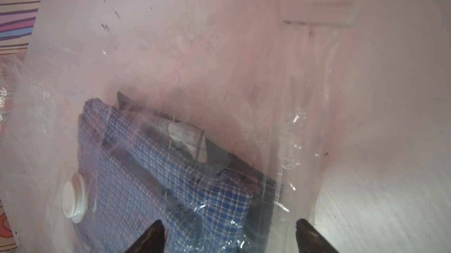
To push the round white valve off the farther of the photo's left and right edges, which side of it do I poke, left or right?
left
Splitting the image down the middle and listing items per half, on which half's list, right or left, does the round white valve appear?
left
